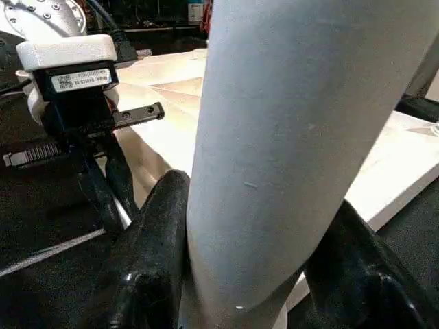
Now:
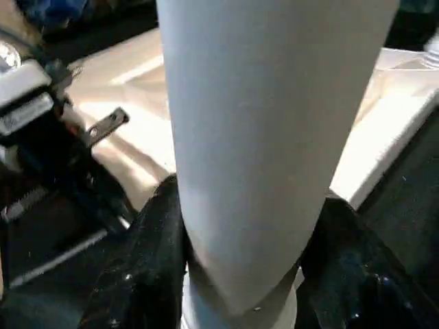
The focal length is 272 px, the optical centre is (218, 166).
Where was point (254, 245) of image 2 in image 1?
moved
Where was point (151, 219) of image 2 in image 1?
on the gripper
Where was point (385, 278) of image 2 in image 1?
on the gripper
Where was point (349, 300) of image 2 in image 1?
on the gripper
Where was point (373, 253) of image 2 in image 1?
on the gripper
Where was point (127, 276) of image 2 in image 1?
on the gripper
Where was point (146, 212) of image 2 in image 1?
on the gripper
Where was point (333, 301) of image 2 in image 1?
on the gripper
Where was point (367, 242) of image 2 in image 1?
on the gripper
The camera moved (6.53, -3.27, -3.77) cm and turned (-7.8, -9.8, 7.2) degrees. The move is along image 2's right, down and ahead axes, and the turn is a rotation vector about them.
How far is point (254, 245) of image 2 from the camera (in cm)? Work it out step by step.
In image 1: it moved, so can't triangulate
Depth by eye ≈ 6.5 cm
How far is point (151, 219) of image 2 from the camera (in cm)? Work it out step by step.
In image 1: it moves with the camera, so can't triangulate
Depth by eye ≈ 6.9 cm
